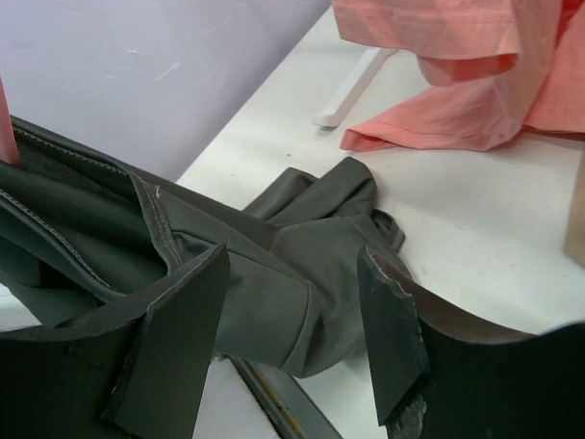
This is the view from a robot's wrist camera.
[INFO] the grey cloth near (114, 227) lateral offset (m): left: 0.102
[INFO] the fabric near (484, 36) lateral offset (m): right: 0.107
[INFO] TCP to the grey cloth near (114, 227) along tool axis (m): 0.044
